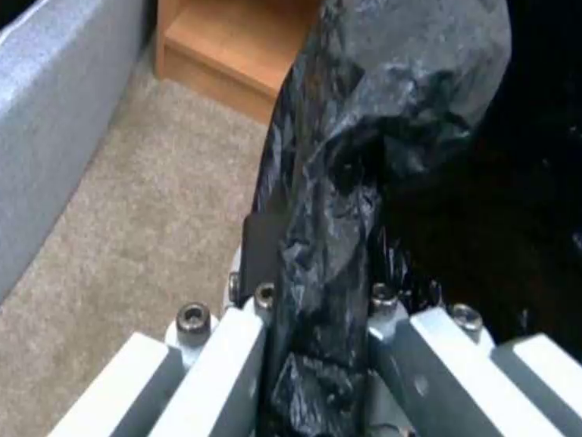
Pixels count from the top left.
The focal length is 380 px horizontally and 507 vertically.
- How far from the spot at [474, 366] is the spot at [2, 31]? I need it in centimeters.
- 43.3cm.
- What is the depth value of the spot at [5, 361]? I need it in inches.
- 14.7in.
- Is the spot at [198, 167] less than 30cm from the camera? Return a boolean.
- False
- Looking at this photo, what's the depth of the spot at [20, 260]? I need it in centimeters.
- 40.6cm.
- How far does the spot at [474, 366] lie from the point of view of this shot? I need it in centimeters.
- 7.9cm.
